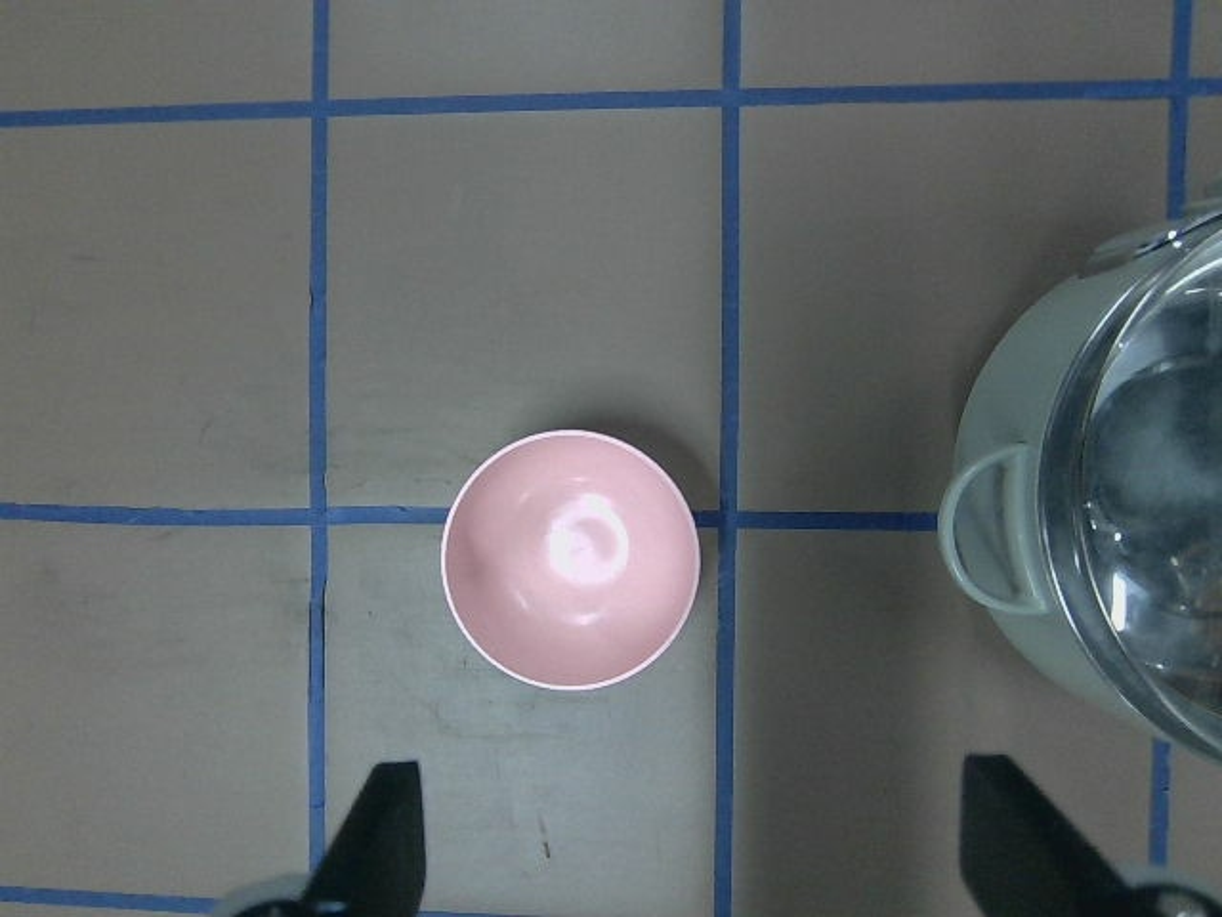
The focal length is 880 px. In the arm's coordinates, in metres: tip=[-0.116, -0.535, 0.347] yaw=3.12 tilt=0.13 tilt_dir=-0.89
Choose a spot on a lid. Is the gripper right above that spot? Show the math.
Lid: at (1131, 520)
Going straight down, the gripper lands at: (690, 572)
Gap right in the picture ~ 0.216 m
Gap up in the picture ~ 0.026 m
Picture right, in the arm's axes = (cos(yaw), sin(yaw)) = (cos(3.12), sin(3.12)) = (-1.000, 0.022)
Picture up, in the arm's axes = (-sin(yaw), cos(yaw)) = (-0.022, -1.000)
Move = gap right * picture right + gap up * picture up = 0.216 * (-1.000, 0.022) + 0.026 * (-0.022, -1.000) = (-0.217, -0.021) m
Target = tip + move = (-0.116, -0.535) + (-0.217, -0.021) = (-0.333, -0.556) m
Length of the move = sqrt((-0.217)**2 + (-0.021)**2) = 0.218 m
Lined up (within 0.02 m)? 0.218 >= 0.02, so no
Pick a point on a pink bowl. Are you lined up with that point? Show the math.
Pink bowl: at (569, 549)
Going straight down, the gripper lands at: (690, 572)
Gap right in the picture ~ -0.069 m
Gap up in the picture ~ 0.007 m
Picture right, in the arm's axes = (cos(yaw), sin(yaw)) = (cos(3.12), sin(3.12)) = (-1.000, 0.022)
Picture up, in the arm's axes = (-sin(yaw), cos(yaw)) = (-0.022, -1.000)
Move = gap right * picture right + gap up * picture up = -0.069 * (-1.000, 0.022) + 0.007 * (-0.022, -1.000) = (0.069, -0.009) m
Target = tip + move = (-0.116, -0.535) + (0.069, -0.009) = (-0.047, -0.544) m
Length of the move = sqrt(0.069**2 + (-0.009)**2) = 0.070 m
Lined up (within 0.02 m)? 0.070 >= 0.02, so no
